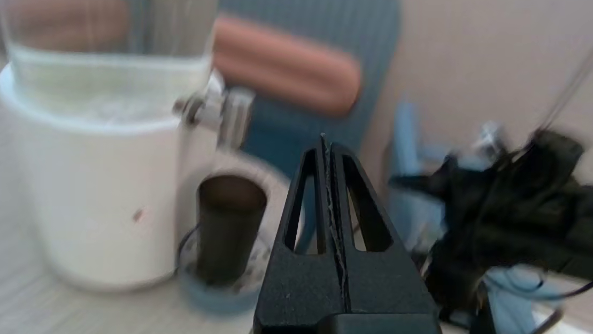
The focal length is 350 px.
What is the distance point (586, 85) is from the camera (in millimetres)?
1011

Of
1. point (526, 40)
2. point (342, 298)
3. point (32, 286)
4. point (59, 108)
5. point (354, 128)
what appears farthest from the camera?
point (354, 128)

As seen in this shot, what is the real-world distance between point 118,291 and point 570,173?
548 mm

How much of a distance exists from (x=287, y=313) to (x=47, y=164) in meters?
0.334

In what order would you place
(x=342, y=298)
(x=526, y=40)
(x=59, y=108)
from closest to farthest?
1. (x=342, y=298)
2. (x=59, y=108)
3. (x=526, y=40)

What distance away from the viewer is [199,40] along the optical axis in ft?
1.082

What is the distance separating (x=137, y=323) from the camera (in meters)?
0.402

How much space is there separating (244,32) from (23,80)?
38.06 inches

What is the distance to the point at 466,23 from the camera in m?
1.044

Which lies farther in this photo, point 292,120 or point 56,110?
point 292,120

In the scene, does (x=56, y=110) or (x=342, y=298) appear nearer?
(x=342, y=298)

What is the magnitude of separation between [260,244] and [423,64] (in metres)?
0.932

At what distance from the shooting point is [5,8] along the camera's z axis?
26.0 centimetres

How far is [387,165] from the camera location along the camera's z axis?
1.015 meters

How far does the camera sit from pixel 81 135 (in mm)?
282

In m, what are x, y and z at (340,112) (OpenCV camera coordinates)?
(0.164, -0.203, 1.285)

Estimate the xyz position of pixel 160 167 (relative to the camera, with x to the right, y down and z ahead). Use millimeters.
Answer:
(-130, 0, 333)

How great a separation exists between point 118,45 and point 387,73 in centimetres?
105.3

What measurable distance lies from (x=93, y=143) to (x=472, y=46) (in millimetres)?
1125

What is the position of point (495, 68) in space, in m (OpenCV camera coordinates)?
(0.632, -0.311, 1.100)

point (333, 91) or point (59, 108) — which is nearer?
point (59, 108)

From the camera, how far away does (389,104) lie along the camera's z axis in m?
1.260

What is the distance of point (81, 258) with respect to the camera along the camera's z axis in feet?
1.279
